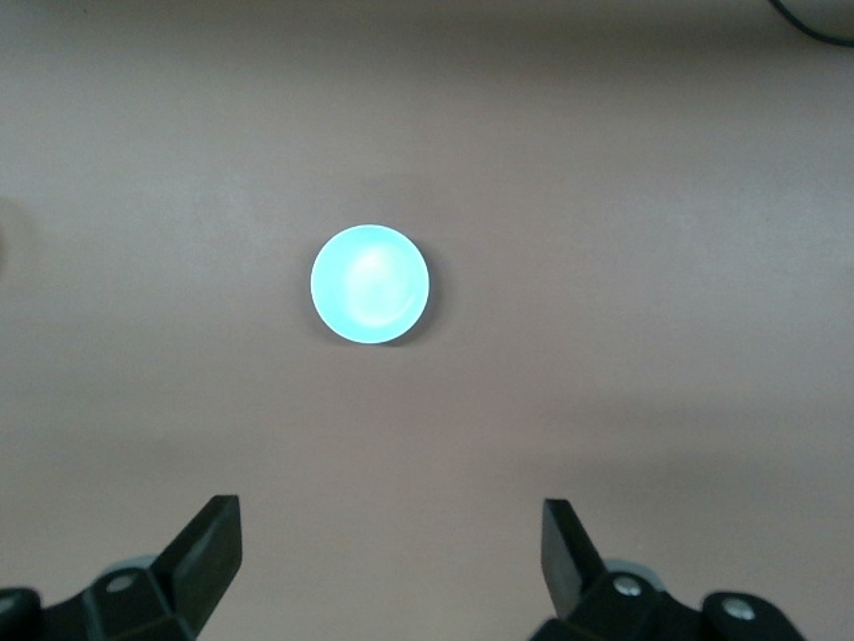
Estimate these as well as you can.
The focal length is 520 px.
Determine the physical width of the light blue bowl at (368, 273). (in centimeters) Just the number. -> 12.1
